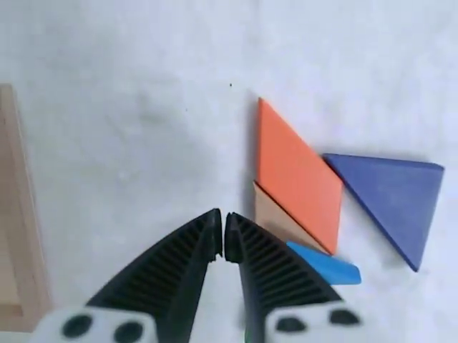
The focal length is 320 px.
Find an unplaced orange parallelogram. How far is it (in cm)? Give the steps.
Location: (297, 179)
Edges: (273, 199), (318, 155)
Size in the image = √((318 - 273)² + (199 - 155)²) = 63 px
Actual size ≈ 2.5 cm
Depth = focal length × actual size / size in the image = 320 × 2.5 / 63 = 12.7 cm
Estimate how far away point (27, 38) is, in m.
0.12
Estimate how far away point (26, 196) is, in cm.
14.6
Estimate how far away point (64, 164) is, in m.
0.14
